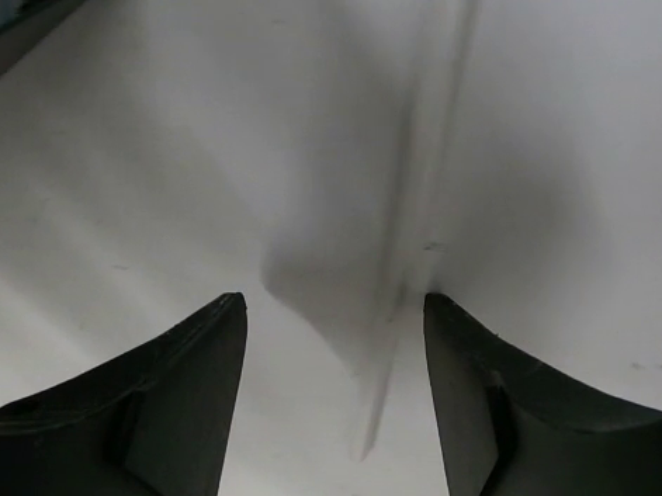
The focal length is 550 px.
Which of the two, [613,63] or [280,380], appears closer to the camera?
[613,63]

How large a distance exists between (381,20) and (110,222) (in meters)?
0.102

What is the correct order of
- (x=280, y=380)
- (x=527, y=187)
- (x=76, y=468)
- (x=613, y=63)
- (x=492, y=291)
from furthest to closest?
(x=280, y=380), (x=492, y=291), (x=527, y=187), (x=613, y=63), (x=76, y=468)

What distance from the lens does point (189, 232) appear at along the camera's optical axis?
15.6cm

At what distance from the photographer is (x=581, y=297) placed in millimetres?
133

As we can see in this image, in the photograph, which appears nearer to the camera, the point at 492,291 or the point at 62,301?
the point at 492,291

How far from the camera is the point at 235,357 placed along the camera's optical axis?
0.139 metres

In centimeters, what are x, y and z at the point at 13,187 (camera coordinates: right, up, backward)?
(-9.3, 1.8, -16.3)

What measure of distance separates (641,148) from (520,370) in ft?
0.167

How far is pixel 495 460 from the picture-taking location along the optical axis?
7.4cm

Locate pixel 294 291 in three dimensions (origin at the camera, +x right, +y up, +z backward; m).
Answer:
(-0.011, -0.013, -0.161)

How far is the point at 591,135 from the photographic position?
0.104 metres

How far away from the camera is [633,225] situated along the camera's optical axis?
0.377 ft

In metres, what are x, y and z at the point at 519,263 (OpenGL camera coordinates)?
(0.046, -0.004, -0.131)

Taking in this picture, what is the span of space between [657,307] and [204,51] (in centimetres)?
11.9

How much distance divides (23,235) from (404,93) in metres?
0.135

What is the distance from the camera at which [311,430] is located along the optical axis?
0.712ft

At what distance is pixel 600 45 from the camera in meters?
0.093

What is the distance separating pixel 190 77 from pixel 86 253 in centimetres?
8.2

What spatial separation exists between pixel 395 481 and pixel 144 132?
172mm

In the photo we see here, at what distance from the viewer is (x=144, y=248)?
166 mm

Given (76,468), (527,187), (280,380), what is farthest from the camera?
(280,380)
